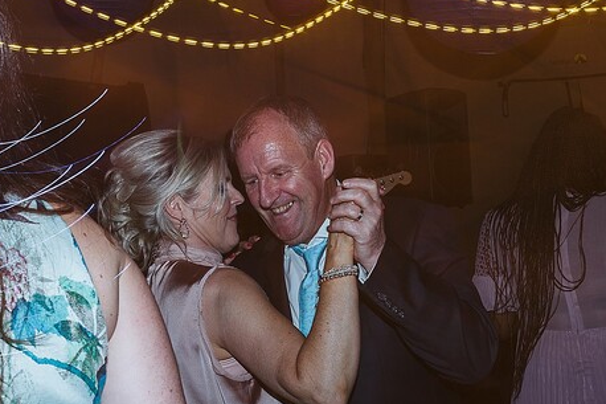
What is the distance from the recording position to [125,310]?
1011 millimetres

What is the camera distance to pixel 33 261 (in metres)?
0.94

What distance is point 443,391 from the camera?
6.75 feet

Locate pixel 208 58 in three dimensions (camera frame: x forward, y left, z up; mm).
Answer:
(6065, 830, 1245)

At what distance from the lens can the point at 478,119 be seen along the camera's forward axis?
6.01m

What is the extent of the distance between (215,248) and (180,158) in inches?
11.4

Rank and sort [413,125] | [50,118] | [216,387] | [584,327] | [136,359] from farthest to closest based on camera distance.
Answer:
1. [413,125]
2. [50,118]
3. [584,327]
4. [216,387]
5. [136,359]

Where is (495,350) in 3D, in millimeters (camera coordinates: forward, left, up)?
(1946, -528, -409)

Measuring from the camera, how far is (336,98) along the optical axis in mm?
6320

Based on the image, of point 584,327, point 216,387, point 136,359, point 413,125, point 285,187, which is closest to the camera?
point 136,359

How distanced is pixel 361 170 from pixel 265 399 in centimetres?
210

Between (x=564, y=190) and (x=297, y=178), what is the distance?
1.11m

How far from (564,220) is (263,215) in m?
1.18

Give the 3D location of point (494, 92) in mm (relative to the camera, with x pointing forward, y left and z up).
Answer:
(6129, -1633, 939)

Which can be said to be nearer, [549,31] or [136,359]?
[136,359]

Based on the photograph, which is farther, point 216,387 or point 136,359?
point 216,387

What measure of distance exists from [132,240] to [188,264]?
0.79ft

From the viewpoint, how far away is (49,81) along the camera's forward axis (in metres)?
4.88

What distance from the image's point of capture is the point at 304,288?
2079 millimetres

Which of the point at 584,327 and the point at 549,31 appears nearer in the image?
the point at 584,327

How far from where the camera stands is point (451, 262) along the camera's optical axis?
2.11m

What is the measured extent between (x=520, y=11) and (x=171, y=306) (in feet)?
5.92

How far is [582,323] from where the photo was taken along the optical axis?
2.59 metres
